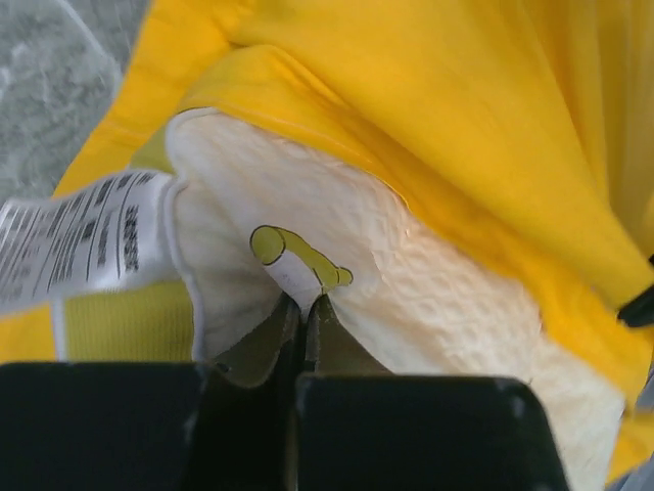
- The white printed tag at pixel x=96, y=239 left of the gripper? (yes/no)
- yes
